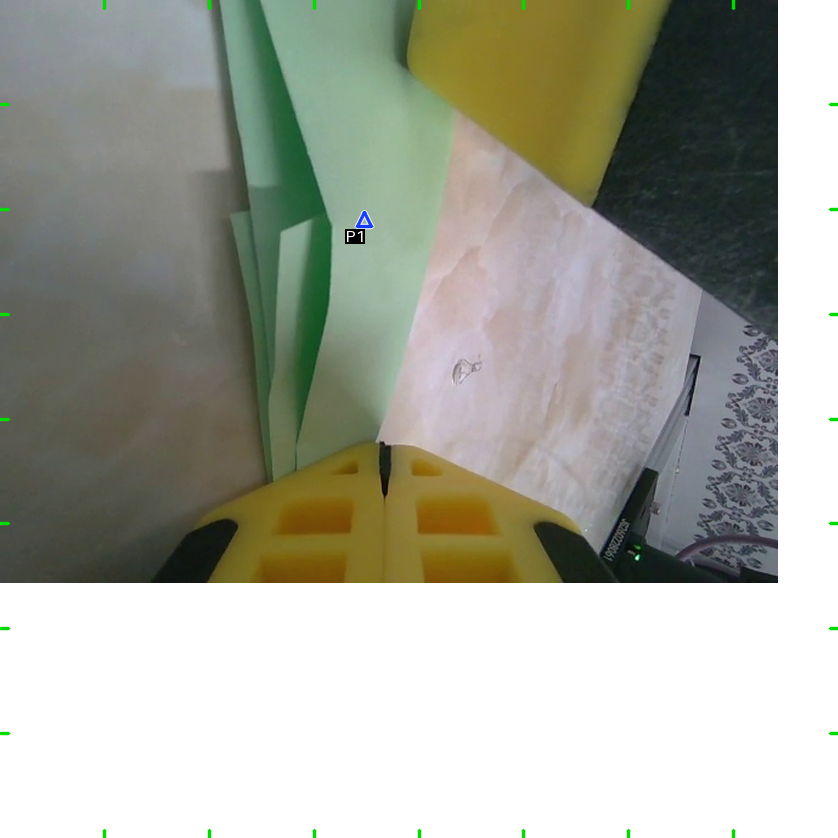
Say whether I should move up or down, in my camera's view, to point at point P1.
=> up
